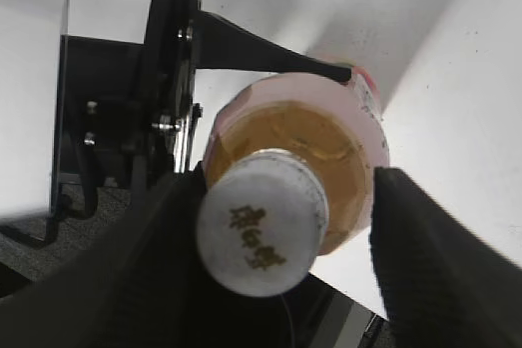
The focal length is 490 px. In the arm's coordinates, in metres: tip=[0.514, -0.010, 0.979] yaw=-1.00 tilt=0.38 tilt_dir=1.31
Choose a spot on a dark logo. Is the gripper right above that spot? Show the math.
Dark logo: pixel (263, 257)
Going straight down, the gripper lands at: (282, 206)
Gap right in the image ≈ 0.000 m
Gap up in the image ≈ -0.006 m
Image right, in the arm's axes = (cos(yaw), sin(yaw)) = (cos(-1.00), sin(-1.00)) = (0.540, -0.841)
Image up, in the arm's axes = (-sin(yaw), cos(yaw)) = (0.841, 0.540)
Move = gap right × image right + gap up × image up = 0.000 × (0.540, -0.841) + (-0.006) × (0.841, 0.540) = (-0.005, -0.003) m
Target = tip + move = (0.514, -0.010) + (-0.005, -0.003) = (0.509, -0.013) m
Length of the move = √((-0.005)² + (-0.003)²) = 0.006 m
Lined up (within 0.02 m)? 0.006 < 0.02, so yes
